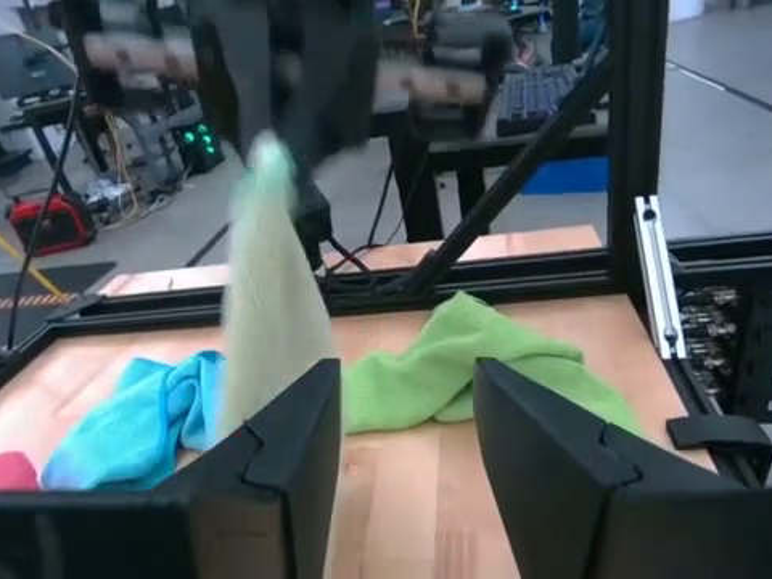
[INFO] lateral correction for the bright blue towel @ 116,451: left
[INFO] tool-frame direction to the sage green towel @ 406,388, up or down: down
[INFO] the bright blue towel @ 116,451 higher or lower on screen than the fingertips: lower
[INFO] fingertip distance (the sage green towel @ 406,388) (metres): 0.343
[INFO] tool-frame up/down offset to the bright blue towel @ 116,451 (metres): down 0.217
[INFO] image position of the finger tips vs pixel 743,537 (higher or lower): higher
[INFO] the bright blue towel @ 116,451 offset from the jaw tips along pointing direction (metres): 0.266
